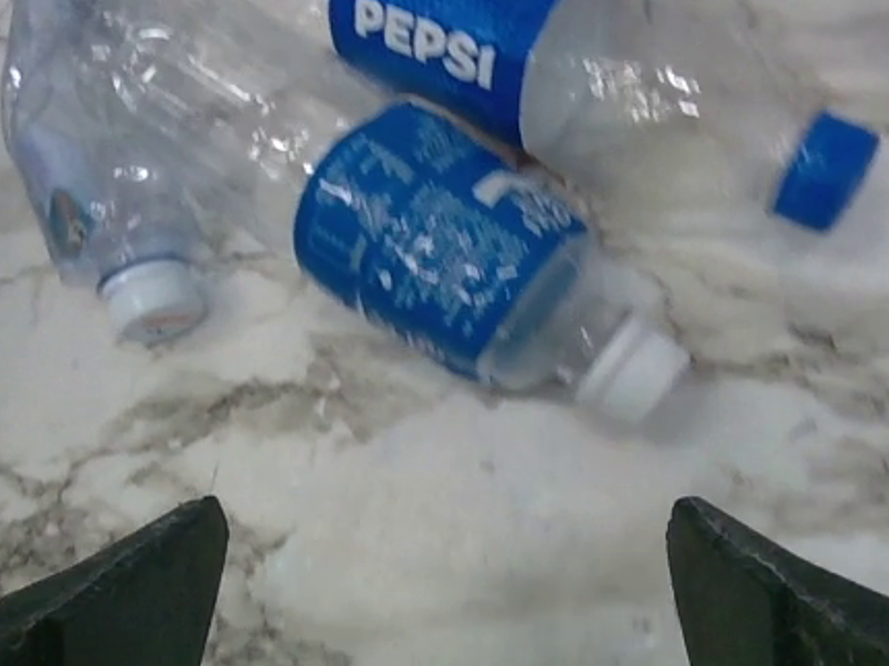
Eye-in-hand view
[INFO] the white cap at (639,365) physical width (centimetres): 2.2
